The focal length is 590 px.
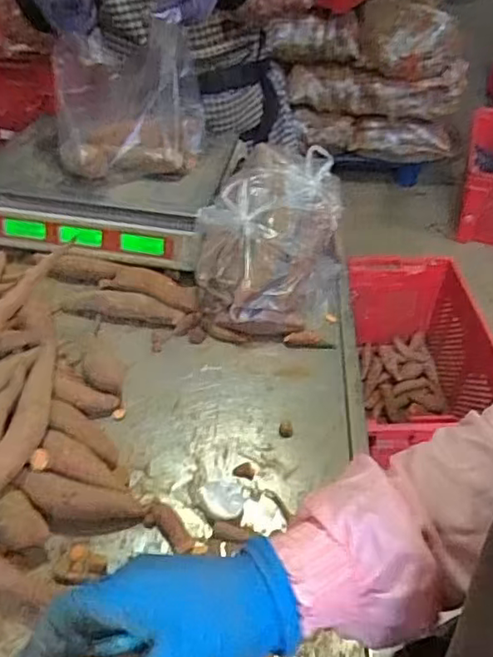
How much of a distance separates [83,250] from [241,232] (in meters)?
0.242

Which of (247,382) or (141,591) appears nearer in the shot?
(141,591)

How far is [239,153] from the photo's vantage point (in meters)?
1.082

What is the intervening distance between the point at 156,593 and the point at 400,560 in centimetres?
12.7

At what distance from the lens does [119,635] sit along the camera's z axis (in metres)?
0.294

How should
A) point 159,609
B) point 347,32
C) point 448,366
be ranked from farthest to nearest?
point 347,32
point 448,366
point 159,609

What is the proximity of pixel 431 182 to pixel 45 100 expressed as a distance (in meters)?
2.034

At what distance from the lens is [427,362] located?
1843mm

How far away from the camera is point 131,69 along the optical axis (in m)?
0.826

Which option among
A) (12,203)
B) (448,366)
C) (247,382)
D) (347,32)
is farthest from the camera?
(347,32)

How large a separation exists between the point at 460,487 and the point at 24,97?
3.528 ft

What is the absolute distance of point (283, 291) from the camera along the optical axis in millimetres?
758

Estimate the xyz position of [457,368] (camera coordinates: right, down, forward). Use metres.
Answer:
(0.652, 0.122, 1.818)

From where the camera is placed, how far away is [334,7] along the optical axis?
2.391 meters

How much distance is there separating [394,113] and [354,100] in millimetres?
197

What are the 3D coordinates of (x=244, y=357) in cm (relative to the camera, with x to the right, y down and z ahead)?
(-0.2, 3.6, 75.7)

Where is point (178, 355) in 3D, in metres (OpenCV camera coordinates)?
(-0.087, 0.034, 0.758)

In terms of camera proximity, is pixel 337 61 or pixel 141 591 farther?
pixel 337 61

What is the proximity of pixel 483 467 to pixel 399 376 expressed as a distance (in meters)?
1.518

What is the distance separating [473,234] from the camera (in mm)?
2512

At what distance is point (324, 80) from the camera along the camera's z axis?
2.387 m

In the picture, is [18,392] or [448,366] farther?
[448,366]

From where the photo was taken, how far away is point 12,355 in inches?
26.09
